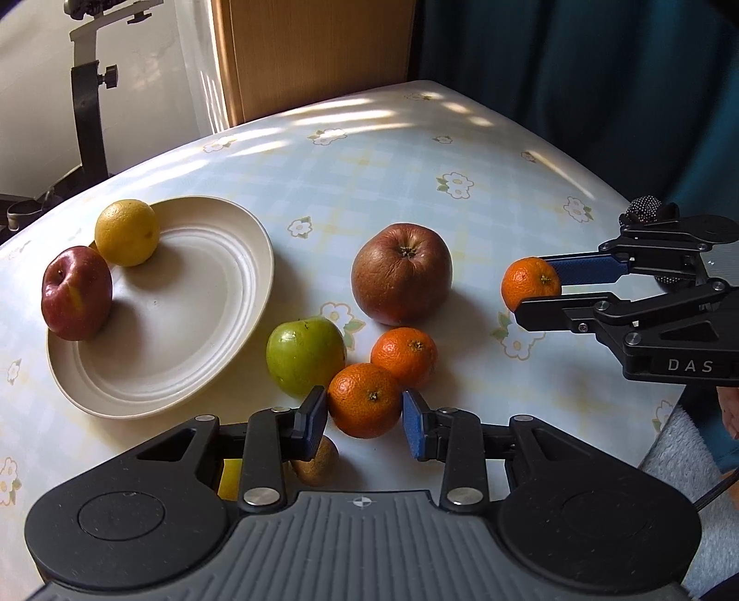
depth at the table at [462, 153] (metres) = 0.367
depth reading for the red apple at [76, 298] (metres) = 0.173
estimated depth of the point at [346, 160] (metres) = 0.345
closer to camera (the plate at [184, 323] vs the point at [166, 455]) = point at [166, 455]
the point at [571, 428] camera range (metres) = 0.195
